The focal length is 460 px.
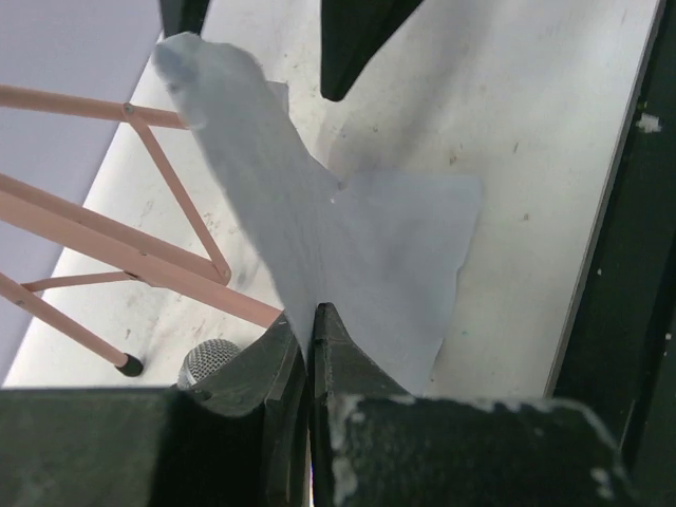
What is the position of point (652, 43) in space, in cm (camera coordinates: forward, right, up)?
(26.4, 18.0, 12.0)

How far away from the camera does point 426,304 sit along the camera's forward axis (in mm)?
294

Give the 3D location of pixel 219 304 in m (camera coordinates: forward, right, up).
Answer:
(0.257, -0.067, -0.029)

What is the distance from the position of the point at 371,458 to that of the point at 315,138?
40.2 centimetres

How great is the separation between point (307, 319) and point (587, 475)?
0.10 metres

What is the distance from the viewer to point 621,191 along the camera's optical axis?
0.25m

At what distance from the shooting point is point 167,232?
518 millimetres

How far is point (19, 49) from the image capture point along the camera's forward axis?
1.996 feet

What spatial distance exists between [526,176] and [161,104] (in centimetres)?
54.4

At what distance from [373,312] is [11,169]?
0.60 metres

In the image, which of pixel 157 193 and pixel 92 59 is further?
pixel 92 59

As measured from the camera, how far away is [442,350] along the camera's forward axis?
27.7cm

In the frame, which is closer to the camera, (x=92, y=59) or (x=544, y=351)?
(x=544, y=351)

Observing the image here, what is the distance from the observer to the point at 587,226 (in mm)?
251

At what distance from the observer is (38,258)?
67.3cm

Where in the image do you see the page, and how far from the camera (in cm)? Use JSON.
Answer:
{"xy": [349, 232], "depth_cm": 34.9}

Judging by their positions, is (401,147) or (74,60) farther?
(74,60)

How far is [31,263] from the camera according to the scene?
666 millimetres
